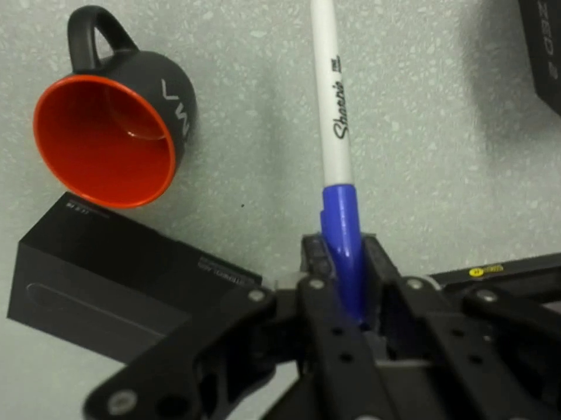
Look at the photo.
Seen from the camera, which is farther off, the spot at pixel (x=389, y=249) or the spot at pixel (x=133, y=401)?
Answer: The spot at pixel (x=389, y=249).
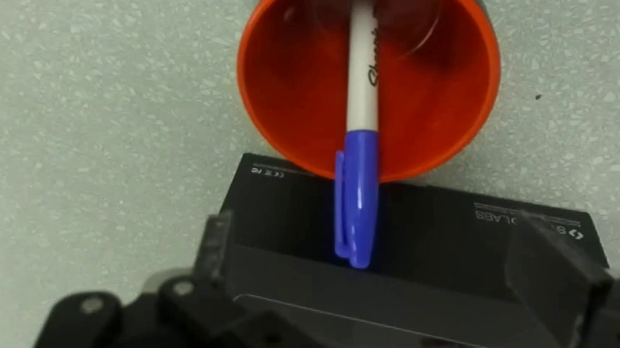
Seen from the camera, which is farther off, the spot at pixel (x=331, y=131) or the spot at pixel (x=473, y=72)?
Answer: The spot at pixel (x=331, y=131).
